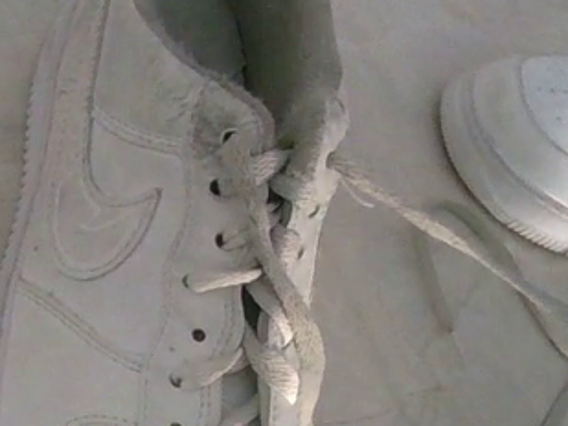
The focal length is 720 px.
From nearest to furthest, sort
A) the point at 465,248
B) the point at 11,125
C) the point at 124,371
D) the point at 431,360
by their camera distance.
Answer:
1. the point at 124,371
2. the point at 11,125
3. the point at 431,360
4. the point at 465,248

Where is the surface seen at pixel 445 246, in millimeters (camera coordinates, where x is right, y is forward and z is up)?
(81, 385, -18)

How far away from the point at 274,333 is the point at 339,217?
0.164 m

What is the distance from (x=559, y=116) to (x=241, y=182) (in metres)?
0.259

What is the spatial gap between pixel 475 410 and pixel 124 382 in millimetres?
218

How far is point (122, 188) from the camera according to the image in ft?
0.640

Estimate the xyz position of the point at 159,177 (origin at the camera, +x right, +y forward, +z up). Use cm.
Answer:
(-3.3, 19.1, 0.9)

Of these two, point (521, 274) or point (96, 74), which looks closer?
point (96, 74)

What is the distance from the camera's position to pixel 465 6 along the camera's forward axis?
0.485 m

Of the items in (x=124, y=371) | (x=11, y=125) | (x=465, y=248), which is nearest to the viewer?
(x=124, y=371)

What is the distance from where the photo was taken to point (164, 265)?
0.189 m

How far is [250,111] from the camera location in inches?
7.43

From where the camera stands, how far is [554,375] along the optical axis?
1.311 ft

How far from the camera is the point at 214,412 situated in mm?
184

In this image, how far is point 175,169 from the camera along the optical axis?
189mm

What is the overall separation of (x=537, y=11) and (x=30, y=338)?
17.93 inches

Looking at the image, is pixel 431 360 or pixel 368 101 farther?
pixel 368 101

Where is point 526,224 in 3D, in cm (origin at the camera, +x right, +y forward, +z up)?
(13.1, 41.6, -0.7)

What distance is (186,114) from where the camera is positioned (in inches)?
7.46

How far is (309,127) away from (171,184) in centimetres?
3.9

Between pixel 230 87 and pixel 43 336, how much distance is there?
0.283ft

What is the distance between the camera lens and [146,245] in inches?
7.52

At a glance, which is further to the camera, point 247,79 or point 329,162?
point 247,79
